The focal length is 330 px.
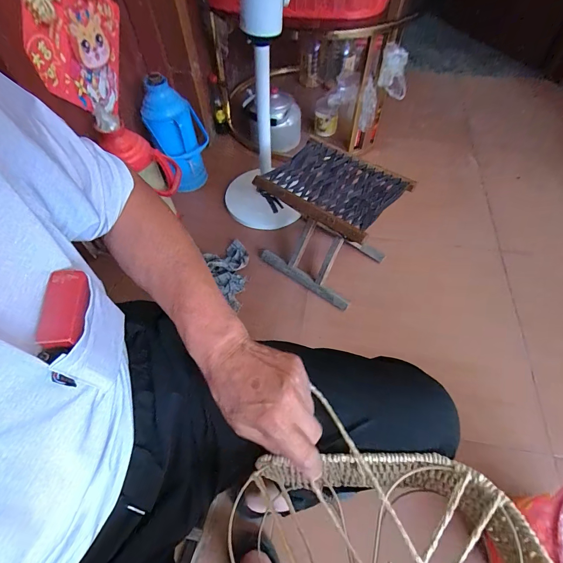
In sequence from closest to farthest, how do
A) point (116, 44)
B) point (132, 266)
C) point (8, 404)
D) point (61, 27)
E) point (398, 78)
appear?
1. point (8, 404)
2. point (132, 266)
3. point (61, 27)
4. point (116, 44)
5. point (398, 78)

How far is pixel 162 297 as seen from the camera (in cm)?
35.6

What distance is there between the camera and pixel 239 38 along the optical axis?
109.4 cm

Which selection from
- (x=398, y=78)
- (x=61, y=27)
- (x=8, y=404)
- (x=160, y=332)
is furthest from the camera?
(x=398, y=78)

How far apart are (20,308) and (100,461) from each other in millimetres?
156

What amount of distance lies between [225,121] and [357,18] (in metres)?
0.59

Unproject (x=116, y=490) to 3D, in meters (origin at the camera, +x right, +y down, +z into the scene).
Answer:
(-0.154, 0.196, 0.305)

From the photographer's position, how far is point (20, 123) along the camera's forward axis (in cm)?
22.5

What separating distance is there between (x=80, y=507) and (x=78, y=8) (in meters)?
1.02

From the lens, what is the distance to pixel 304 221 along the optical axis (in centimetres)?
112.0

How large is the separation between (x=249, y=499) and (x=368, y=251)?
727mm

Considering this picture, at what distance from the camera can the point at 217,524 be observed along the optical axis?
65.6cm

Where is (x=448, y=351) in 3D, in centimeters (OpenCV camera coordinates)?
(43.8, 18.3, 85.0)

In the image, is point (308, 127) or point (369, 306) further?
point (308, 127)

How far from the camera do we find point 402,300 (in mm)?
993

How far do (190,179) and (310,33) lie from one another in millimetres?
603

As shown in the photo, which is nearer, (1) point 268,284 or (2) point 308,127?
(1) point 268,284

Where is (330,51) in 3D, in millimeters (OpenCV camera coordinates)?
(204, -961, 1358)

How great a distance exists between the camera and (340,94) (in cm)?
115.5

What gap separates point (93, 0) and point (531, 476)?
4.906 ft

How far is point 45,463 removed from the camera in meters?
0.25

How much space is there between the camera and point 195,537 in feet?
2.09

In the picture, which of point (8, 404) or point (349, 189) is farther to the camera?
point (349, 189)
